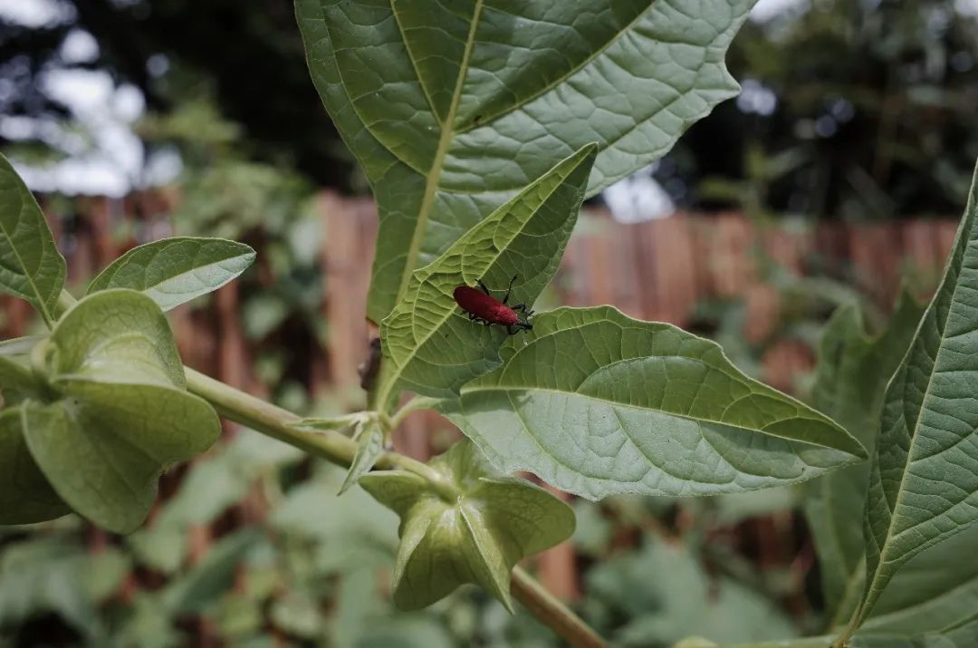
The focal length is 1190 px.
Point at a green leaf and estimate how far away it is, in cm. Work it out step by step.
Pixel: (640, 412)
Endpoints: (467, 386), (864, 450)
Span in pixels = sqrt((864 - 467)**2 + (450 - 386)**2) = 402 px
Actual span ~ 5.2 cm
Depth = focal length * actual span / span in pixels = 1190 * 5.2 / 402 = 15.4 cm
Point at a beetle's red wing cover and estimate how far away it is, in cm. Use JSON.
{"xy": [484, 305], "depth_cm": 16.1}
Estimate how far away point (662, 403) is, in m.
0.155
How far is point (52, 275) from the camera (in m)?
0.156
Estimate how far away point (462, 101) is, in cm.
17.8
